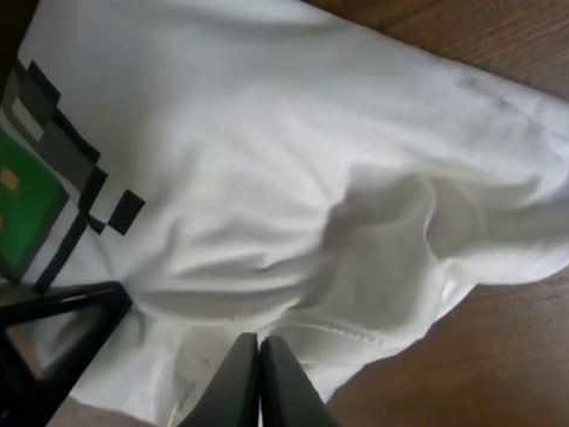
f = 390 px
how far away is the point at (502, 365) from the camera in this shot
(A) 207 mm
(B) 96 mm
=> (A)
Could you tell me how far apart the point at (502, 365) and the point at (373, 310) really are?
(A) 76 mm
(B) 150 mm
=> (A)
What depth would a depth sensor at the camera report for the point at (149, 150)?
(A) 83 mm
(B) 39 mm
(C) 177 mm
(D) 18 mm
=> (C)
